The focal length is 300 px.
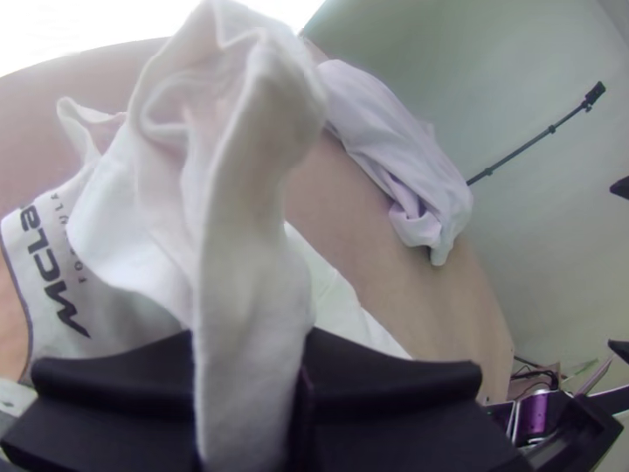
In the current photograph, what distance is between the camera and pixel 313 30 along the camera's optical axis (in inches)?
31.41

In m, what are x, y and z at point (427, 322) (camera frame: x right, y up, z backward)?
(0.135, -0.098, -0.323)

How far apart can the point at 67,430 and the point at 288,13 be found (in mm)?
834

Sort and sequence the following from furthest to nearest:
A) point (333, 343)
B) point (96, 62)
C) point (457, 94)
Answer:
point (457, 94), point (96, 62), point (333, 343)

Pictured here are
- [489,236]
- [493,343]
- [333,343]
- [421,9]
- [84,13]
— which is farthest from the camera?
[489,236]

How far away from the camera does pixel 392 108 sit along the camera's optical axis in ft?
1.20

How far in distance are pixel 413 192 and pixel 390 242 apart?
0.212 ft

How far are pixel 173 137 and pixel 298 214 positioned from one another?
0.17 meters

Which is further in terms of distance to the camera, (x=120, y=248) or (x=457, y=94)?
(x=457, y=94)

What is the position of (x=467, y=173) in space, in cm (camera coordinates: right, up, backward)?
(79.1, 31.0, -136.9)

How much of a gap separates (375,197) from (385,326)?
5.90 inches

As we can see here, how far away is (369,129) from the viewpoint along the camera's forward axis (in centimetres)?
33.0

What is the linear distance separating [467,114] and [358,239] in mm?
1318

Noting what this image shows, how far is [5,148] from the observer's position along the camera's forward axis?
116 millimetres

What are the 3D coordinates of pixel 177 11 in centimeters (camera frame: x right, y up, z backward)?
(-20.7, 38.7, -36.7)

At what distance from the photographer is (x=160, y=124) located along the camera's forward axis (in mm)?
87

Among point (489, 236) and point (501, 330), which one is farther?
point (489, 236)

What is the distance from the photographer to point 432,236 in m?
0.32

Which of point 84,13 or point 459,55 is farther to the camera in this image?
point 459,55

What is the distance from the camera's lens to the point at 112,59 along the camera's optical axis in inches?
7.91

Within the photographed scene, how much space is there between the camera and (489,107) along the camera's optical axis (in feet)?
3.78

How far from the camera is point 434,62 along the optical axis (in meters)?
1.19

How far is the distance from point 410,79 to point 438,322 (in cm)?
135.4
